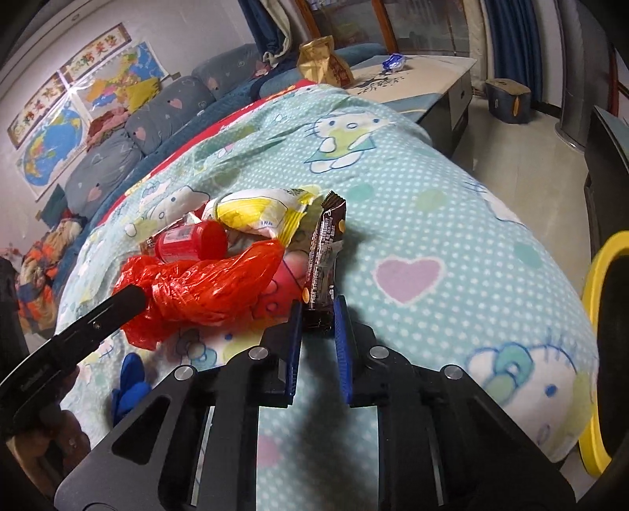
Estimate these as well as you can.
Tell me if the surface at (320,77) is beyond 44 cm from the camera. Yes
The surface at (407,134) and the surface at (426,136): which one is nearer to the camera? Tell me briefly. Closer: the surface at (407,134)
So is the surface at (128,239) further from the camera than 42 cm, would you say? No
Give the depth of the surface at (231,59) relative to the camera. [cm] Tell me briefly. Depth: 206.8 cm.
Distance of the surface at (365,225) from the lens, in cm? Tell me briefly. Maybe 15.6 cm.
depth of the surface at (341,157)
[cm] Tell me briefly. The camera is 20.9 cm from the surface at (341,157).
